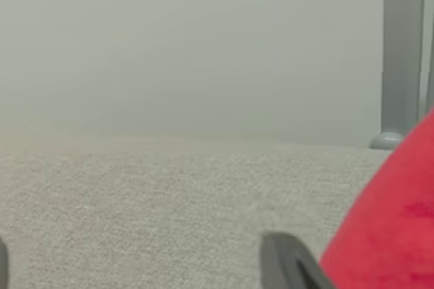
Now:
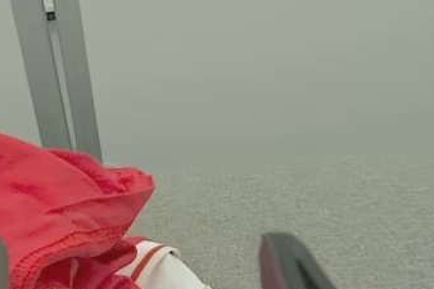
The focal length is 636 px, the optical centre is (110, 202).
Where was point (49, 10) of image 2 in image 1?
out of view
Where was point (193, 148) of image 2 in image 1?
out of view
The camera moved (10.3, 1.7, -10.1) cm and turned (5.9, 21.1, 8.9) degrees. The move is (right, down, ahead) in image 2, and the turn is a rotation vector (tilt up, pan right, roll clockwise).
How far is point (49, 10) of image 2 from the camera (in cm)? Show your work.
In image 1: out of view, so can't triangulate
Depth by eye ≈ 74.4 cm
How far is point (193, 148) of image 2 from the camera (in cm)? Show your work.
In image 1: out of view, so can't triangulate
Depth by eye ≈ 79.4 cm
